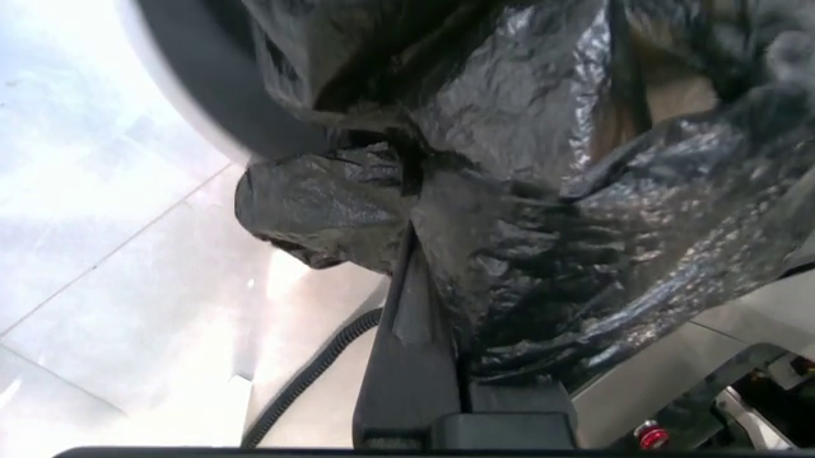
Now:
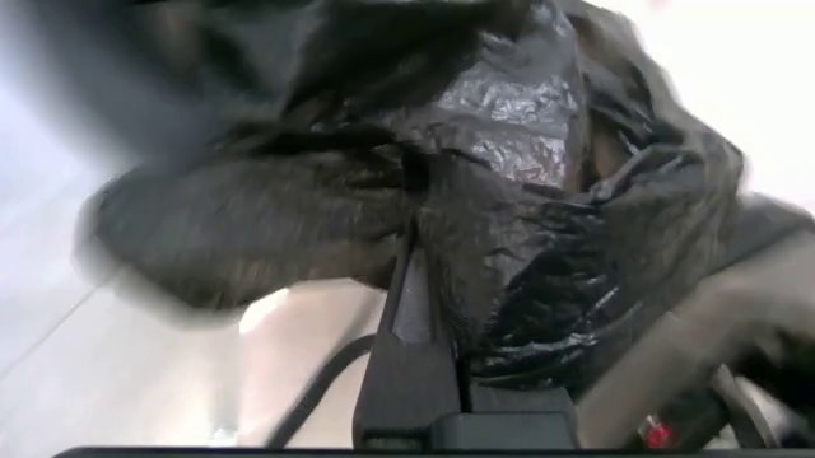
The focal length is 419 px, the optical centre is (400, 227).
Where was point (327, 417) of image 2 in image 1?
[337, 381]
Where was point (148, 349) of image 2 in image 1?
[186, 289]
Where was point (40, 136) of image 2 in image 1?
[120, 82]
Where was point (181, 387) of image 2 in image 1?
[210, 330]
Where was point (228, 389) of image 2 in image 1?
[251, 339]
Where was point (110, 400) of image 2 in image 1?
[146, 330]
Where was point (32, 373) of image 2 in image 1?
[85, 294]
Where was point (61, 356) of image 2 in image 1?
[111, 284]
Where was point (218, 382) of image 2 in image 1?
[243, 331]
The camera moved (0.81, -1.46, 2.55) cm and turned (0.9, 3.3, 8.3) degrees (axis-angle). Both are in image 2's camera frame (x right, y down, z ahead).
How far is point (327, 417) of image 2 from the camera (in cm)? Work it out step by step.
Match in image 1: (337, 381)
Lens distortion: small
Corrected for the turn = (337, 381) rotated by (-0.9, -3.3, -8.3) degrees = (336, 399)
Parallax in y = 399 - 417 = -18 px
Pixels from centre = 399 - 227 = 172 px
Depth = (focal length * move down - pixels from centre * move ahead) / parallax = (419 * (-1.46) - 172 * 2.55) / (-18) = (-611.74 - 438.6) / (-18) = -1050.34 / (-18) = 58.4 cm
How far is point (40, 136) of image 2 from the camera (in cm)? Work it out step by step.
Match in image 1: (120, 82)
Lens distortion: small
Corrected for the turn = (120, 82) rotated by (-0.9, -3.3, -8.3) degrees = (67, 128)
Parallax in x = 67 - 40 = 27 px
Pixels from centre = 67 - 400 = -333 px
Depth = (focal length * move right - pixels from centre * move ahead) / parallax = (419 * 0.81 - (-333) * 2.55) / 27 = (339.39 - (-849.15)) / 27 = 1188.54 / 27 = 44.0 cm
